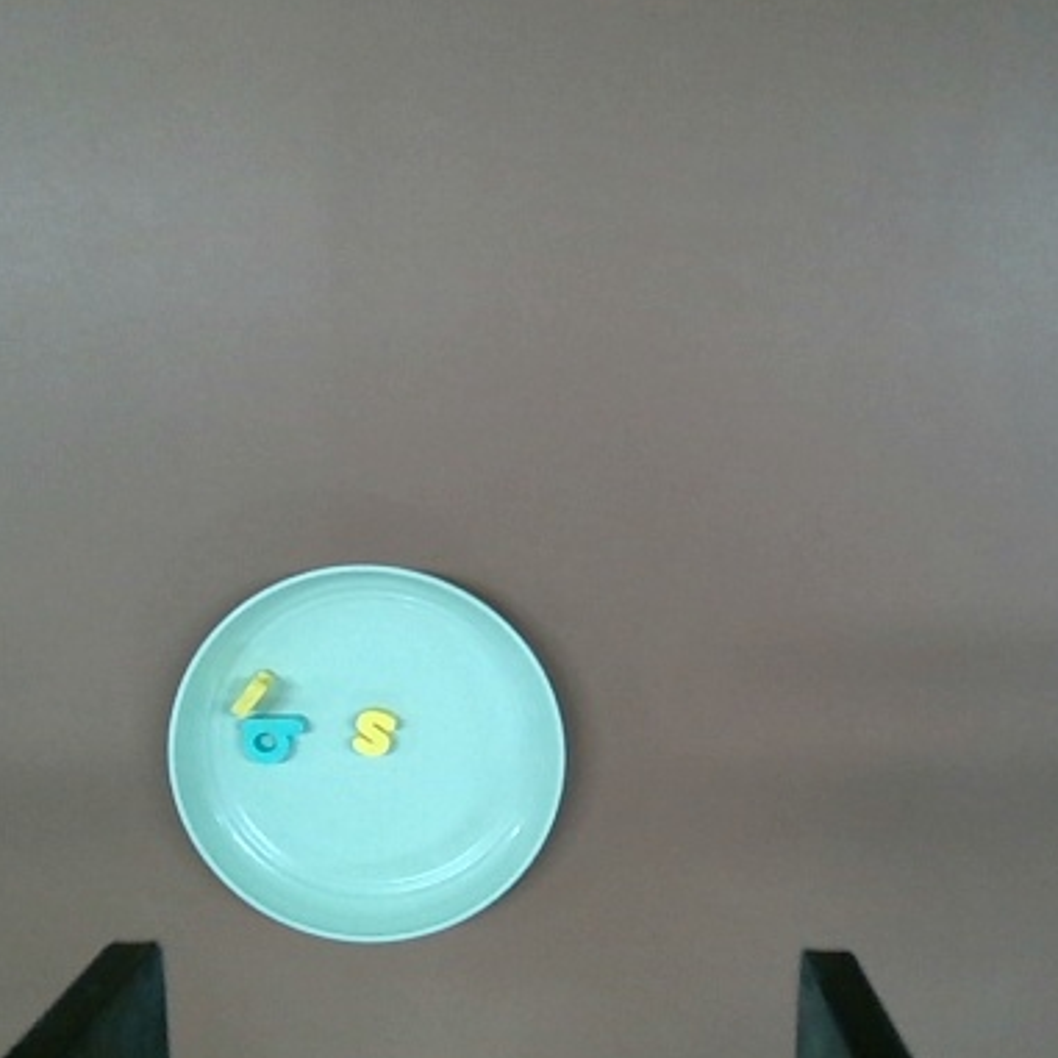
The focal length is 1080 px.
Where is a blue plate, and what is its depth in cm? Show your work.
Position in the image: (373, 848)
Edges: (170, 753), (562, 753)
Span in the image = 562 - 170 = 392 px
Actual span ≈ 19.7 cm
Depth = focal length × actual span / span in the image = 1080 × 19.7 / 392 = 54.3 cm
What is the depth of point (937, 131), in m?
0.518
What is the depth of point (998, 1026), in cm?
60.1
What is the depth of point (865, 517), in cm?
55.0
